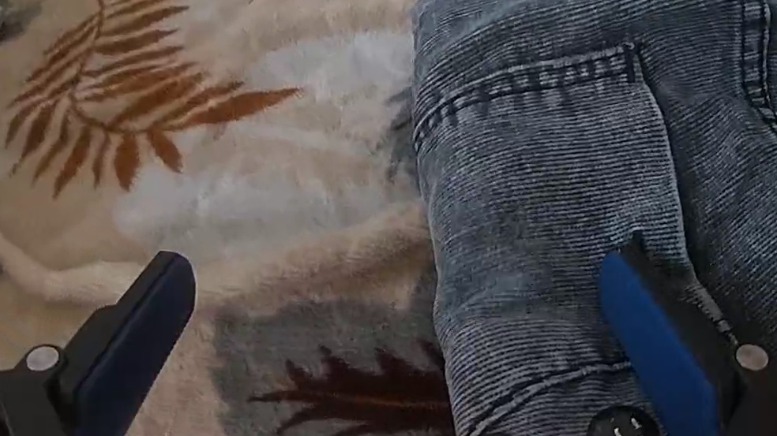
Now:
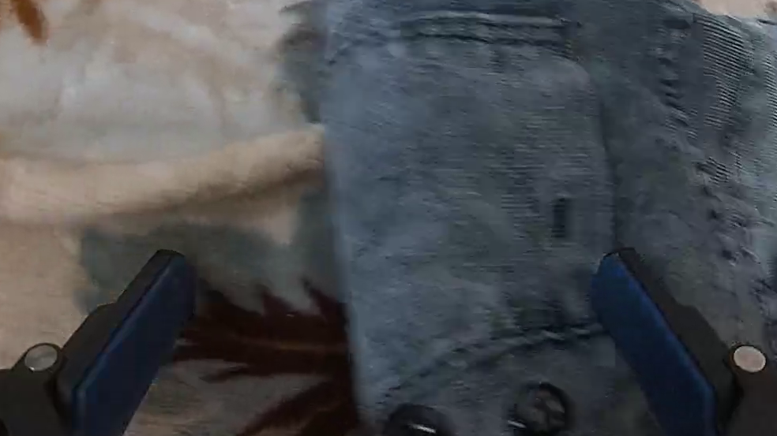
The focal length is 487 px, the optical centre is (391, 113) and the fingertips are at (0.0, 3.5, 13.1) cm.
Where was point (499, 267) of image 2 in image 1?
[573, 304]
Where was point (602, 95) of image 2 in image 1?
[677, 114]
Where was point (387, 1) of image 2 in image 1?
[452, 72]
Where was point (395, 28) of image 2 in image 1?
[460, 96]
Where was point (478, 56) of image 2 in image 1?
[544, 103]
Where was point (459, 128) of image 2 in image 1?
[529, 180]
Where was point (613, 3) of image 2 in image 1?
[680, 15]
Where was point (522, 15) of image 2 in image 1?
[584, 51]
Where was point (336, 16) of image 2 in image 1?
[416, 96]
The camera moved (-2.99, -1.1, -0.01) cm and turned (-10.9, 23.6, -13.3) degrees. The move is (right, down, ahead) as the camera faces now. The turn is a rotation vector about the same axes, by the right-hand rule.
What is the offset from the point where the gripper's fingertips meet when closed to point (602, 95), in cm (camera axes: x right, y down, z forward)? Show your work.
Same point in image 1: (677, 114)
Lens distortion: too large to triangulate
Depth by eye ≈ 12.3 cm
Right of the camera ≈ 5.7 cm
Down from the camera ≈ -0.5 cm
From the fingertips = (right, down, depth) − fingertips = (5.7, -0.5, 12.3) − (0.0, 3.5, 13.1) = (5.7, -4.0, -0.8) cm
Between the fingers? no
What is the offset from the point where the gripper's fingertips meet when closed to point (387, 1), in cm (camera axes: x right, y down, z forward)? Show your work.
Same point in image 1: (452, 72)
Lens distortion: small
Without the rotation = (452, 72) rotated by (10.9, -23.6, 13.3) degrees = (267, -35)
Disparity in x = 267 − 387 = -120 px
Pixels from centre = 267 − 391 = -124 px
Depth = (focal length × move right − pixels from centre × move ahead) ÷ disparity = (487 × (-2.99) − (-124) × (-0.01)) ÷ (-120) = (-1456.13 − 1.24) ÷ (-120) = -1457.37 ÷ (-120) = 12.1 cm
Right of the camera = (x − centre x) × depth ÷ focal length = (387 − 391) × 12.1 ÷ 487 = -0.1 cm
Down from the camera = (y − centre y) × depth ÷ focal length = (1 − 113) × 12.1 ÷ 487 = -2.8 cm
From the fingertips = (right, down, depth) − fingertips = (-0.1, -2.8, 12.1) − (0.0, 3.5, 13.1) = (-0.1, -6.3, -1.0) cm
Between the fingers? no
